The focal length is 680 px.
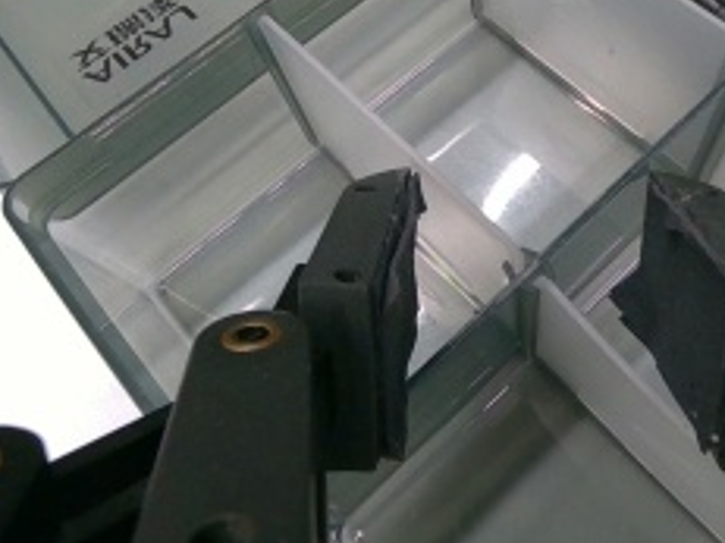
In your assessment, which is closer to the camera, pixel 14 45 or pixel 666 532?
pixel 666 532

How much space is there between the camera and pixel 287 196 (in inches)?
5.87

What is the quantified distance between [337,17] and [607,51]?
0.172ft

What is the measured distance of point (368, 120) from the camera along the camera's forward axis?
3.87 inches

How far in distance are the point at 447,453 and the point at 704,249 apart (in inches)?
2.76

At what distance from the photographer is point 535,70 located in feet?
0.482

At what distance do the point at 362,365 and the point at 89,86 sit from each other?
0.109 meters

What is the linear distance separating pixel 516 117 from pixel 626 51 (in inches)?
1.23

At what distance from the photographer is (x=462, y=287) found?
13.2 centimetres

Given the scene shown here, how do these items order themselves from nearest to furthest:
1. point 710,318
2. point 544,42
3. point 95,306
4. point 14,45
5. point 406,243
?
point 710,318 → point 406,243 → point 95,306 → point 544,42 → point 14,45

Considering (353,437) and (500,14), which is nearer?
(353,437)

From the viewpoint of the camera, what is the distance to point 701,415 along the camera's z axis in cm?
6.9

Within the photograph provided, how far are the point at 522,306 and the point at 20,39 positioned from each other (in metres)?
0.155

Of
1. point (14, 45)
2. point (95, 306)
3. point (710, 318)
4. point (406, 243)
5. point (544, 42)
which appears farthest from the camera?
point (14, 45)

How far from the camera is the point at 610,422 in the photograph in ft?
0.361

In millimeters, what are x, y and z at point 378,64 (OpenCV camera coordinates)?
(4, -48, 156)

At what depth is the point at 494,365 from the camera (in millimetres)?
115

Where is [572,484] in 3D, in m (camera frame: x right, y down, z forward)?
(0.036, 0.037, 0.116)

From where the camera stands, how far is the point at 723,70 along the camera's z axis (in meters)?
0.099

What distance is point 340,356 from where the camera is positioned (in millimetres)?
67

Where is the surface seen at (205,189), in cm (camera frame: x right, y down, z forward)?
(-3.3, -1.8, 15.5)

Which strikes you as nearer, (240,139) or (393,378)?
(393,378)
